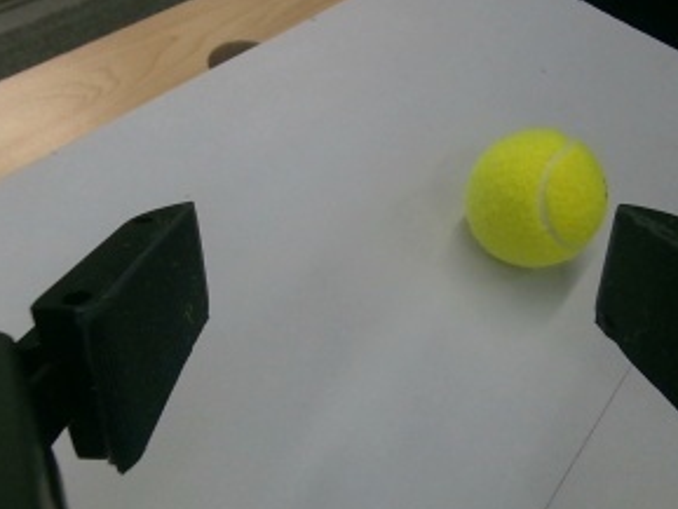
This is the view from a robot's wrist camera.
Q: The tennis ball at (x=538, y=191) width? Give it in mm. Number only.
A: 63
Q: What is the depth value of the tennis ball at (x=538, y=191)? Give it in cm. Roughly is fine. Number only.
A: 22
